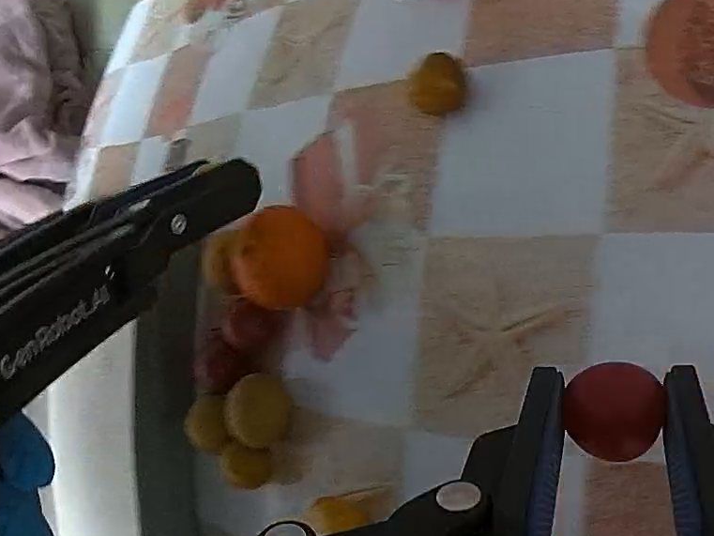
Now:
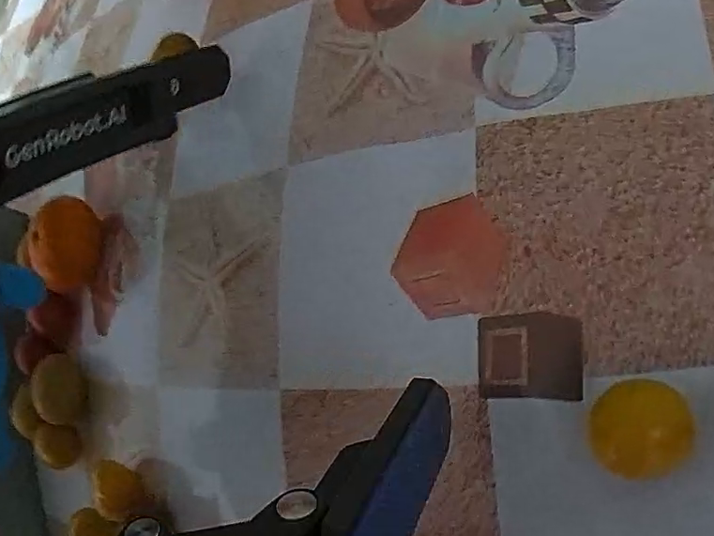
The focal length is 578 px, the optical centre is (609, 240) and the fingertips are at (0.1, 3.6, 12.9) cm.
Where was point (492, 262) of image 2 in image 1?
out of view
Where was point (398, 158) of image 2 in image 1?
out of view
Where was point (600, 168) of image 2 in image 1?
out of view
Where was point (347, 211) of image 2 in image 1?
[675, 292]
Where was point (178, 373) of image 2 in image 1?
[442, 421]
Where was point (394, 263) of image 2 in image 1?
out of view
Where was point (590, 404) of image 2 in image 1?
out of view
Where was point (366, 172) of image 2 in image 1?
[697, 256]
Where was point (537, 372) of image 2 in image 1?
out of view
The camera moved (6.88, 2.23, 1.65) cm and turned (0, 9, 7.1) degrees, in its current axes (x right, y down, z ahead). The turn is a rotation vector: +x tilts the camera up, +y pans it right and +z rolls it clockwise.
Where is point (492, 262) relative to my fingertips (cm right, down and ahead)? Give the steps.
In image 1: out of view, so can't triangulate
Depth by eye ~ 14.0 cm
Right of the camera = (x - centre x) * depth / focal length = (492 - 609) * 14.0 / 578 = -2.8 cm
Down from the camera = (y - centre y) * depth / focal length = (262 - 240) * 14.0 / 578 = 0.5 cm
Offset = (right, down, depth) - fingertips = (-2.8, 0.5, 14.0) - (0.1, 3.6, 12.9) = (-2.9, -3.1, 1.1) cm
Between the fingers? no
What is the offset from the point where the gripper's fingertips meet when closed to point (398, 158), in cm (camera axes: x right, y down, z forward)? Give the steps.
In image 1: out of view, so can't triangulate
Depth by eye ~ 15.1 cm
Right of the camera ~ -5.8 cm
Down from the camera ~ -2.3 cm
Offset = (right, down, depth) - fingertips = (-5.8, -2.3, 15.1) - (0.1, 3.6, 12.9) = (-5.9, -5.9, 2.2) cm
Between the fingers? no
